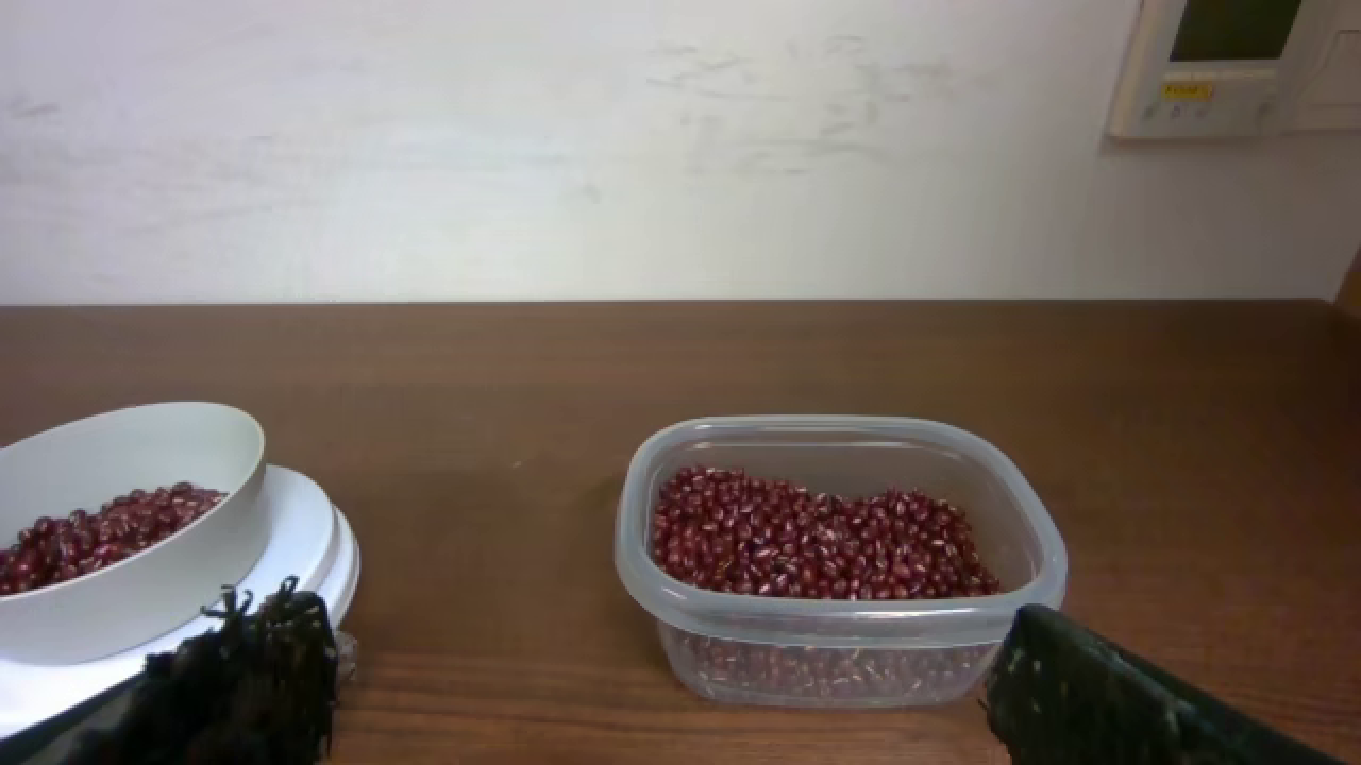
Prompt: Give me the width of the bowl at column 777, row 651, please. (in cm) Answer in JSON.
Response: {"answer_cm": 15.6}

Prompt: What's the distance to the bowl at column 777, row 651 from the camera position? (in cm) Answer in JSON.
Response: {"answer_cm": 24.2}

